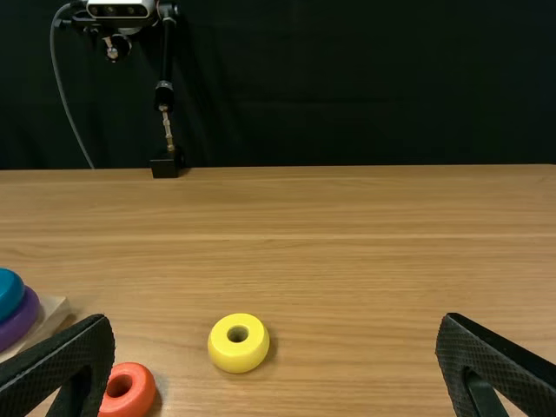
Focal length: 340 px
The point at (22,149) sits 77.1 cm from the camera.
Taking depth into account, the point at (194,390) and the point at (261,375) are 5.1 cm apart.
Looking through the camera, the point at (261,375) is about 25.8 cm away.
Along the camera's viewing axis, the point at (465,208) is 47.0 cm out.
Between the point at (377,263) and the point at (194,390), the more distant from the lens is the point at (377,263).
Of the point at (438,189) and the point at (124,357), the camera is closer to the point at (124,357).
